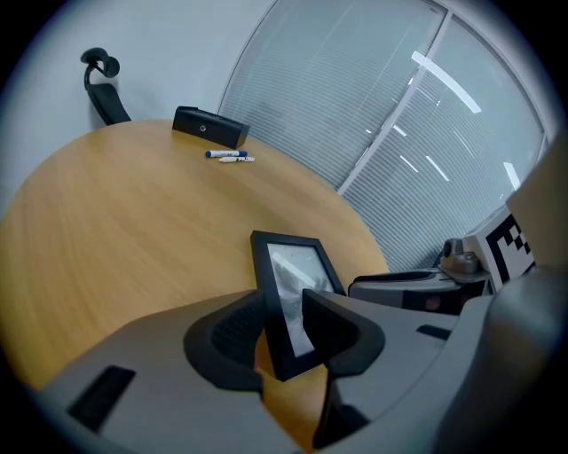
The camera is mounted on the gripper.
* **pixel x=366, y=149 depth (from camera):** 61 centimetres.
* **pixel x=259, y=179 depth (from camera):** 32 centimetres.
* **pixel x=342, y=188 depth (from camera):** 75 centimetres.
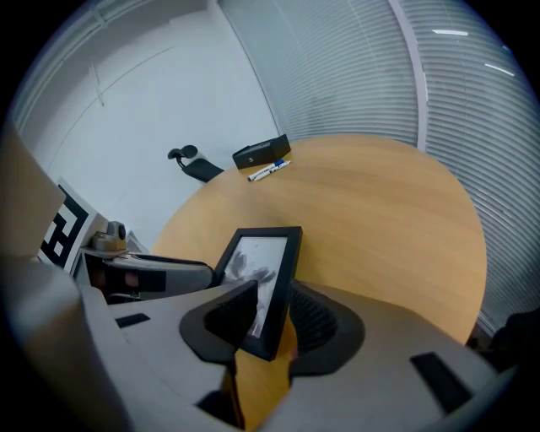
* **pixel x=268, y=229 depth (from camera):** 20 centimetres.
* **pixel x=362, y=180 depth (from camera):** 23 centimetres.
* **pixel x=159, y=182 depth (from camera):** 106 centimetres.
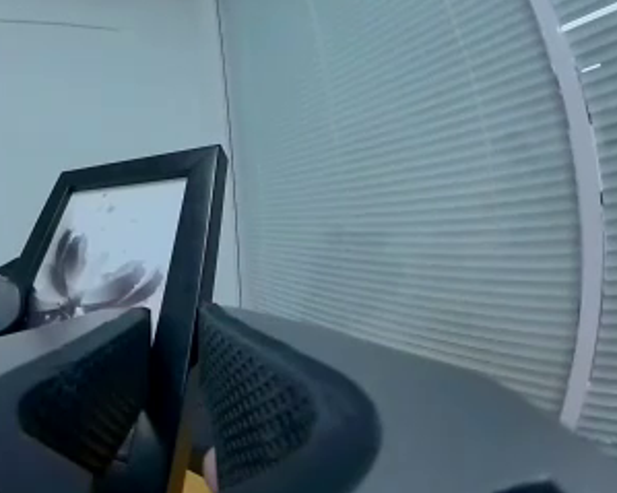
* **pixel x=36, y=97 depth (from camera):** 90 centimetres.
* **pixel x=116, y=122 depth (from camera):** 116 centimetres.
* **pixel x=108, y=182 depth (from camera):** 13 centimetres.
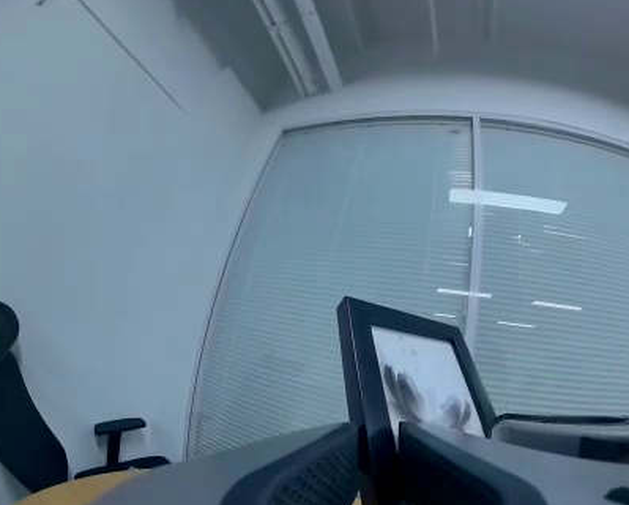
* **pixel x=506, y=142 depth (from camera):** 91 centimetres.
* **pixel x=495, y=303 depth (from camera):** 64 centimetres.
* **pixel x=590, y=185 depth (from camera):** 64 centimetres.
